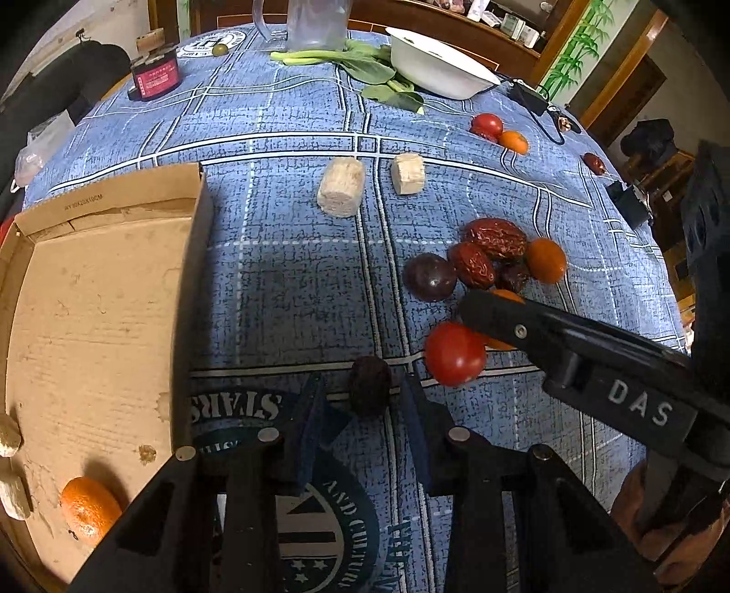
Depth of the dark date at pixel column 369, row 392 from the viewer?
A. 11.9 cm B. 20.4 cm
A

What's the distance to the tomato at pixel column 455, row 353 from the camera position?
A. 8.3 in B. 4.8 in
B

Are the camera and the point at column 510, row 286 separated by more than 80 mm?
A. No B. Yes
B

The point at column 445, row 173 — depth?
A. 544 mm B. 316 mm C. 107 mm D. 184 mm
D

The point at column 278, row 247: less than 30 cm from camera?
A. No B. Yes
B

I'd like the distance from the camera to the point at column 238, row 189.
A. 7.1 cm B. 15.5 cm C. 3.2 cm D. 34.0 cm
B

